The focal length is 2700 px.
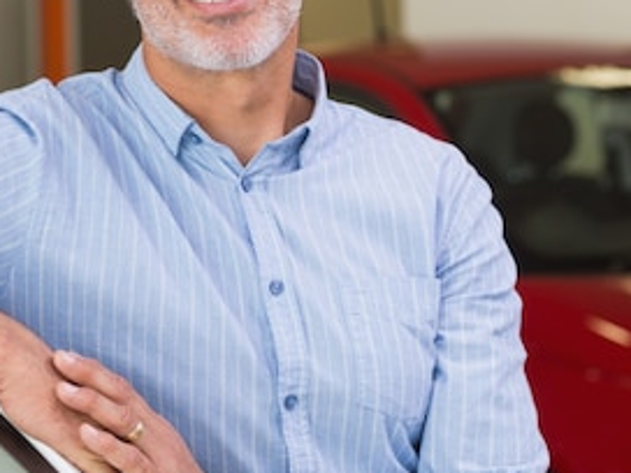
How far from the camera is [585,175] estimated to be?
6.35 metres

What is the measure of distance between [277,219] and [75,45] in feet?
41.3

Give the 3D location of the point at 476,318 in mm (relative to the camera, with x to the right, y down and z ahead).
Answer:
(148, 76, 2504)

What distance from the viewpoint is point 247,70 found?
2.54 m

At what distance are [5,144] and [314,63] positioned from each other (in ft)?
1.28

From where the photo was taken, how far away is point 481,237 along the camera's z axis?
2.56 metres

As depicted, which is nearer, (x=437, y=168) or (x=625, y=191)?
(x=437, y=168)

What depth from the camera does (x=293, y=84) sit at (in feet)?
8.96

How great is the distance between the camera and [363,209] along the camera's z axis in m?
2.53

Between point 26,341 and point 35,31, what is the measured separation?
12770mm

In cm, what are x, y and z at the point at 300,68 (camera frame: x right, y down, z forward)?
(-2, -17, 273)

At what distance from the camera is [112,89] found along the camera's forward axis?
2.61 m

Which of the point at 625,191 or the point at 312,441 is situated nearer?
the point at 312,441

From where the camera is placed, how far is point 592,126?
6.44 meters

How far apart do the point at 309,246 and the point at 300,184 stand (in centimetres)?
7

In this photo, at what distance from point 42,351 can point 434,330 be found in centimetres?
44

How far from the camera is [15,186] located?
2452mm

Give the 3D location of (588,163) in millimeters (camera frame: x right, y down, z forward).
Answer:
(638, -172, 6379)

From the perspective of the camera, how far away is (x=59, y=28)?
14769 millimetres

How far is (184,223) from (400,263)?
0.67ft
